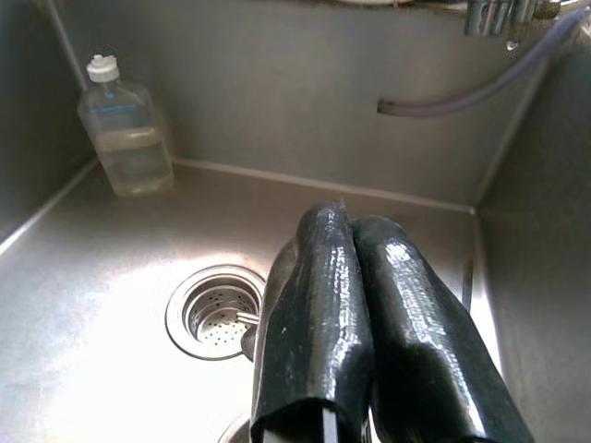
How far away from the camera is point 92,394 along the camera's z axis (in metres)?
0.305

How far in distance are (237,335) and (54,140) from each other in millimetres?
331

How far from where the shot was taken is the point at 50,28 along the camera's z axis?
41.9 centimetres

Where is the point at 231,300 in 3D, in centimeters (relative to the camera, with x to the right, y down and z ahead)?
(-6.7, 8.8, 38.5)

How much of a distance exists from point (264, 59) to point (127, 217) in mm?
250

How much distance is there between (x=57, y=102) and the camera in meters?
0.446

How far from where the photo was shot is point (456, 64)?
13.84 inches

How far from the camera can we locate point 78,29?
1.396 feet

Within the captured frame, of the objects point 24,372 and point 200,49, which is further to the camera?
point 200,49

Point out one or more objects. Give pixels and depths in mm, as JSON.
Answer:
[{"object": "drain", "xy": [215, 310], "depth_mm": 378}]

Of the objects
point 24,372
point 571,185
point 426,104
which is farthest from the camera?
point 426,104

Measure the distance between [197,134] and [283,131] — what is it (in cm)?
12.2

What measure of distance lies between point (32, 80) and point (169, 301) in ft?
0.958

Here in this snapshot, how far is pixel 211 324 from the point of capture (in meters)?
0.370

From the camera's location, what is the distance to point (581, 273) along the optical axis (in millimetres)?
233

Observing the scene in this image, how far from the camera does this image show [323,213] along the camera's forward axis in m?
0.083

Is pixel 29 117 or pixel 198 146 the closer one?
pixel 29 117

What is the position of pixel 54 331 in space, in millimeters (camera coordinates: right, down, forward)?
(-226, 109, 343)
